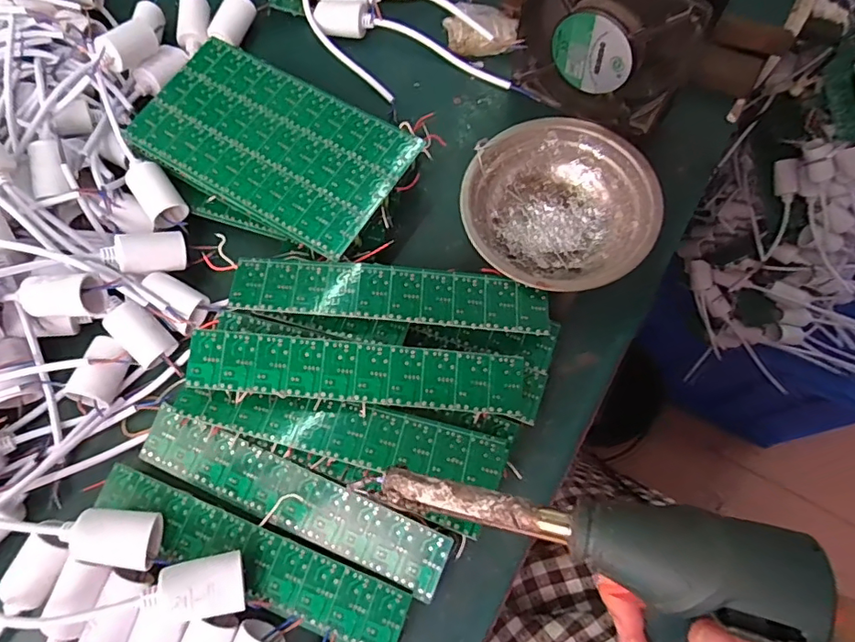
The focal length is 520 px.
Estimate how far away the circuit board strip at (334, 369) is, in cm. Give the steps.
Edges: (189, 357), (524, 389)
Physical size ≈ 20.9 cm
Apparent size = √((524 − 189)² + (389 − 357)²) = 337 px
Depth = focal length × physical size ÷ apparent size = 520 × 20.9 ÷ 337 = 32.2 cm
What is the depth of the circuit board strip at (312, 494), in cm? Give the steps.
Edges: (151, 426), (441, 573)
Physical size ≈ 20.0 cm
Apparent size = √((441 − 151)² + (573 − 426)²) = 325 px
Depth = focal length × physical size ÷ apparent size = 520 × 20.0 ÷ 325 = 32.0 cm
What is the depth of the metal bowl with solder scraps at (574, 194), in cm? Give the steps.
Edges: (459, 205), (663, 205)
Physical size ≈ 14.4 cm
Apparent size = 663 − 459 = 204 px
Depth = focal length × physical size ÷ apparent size = 520 × 14.4 ÷ 204 = 36.7 cm
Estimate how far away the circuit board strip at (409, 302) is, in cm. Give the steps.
Edges: (233, 279), (549, 308)
Physical size ≈ 20.6 cm
Apparent size = √((549 − 233)² + (308 − 279)²) = 317 px
Depth = focal length × physical size ÷ apparent size = 520 × 20.6 ÷ 317 = 33.8 cm
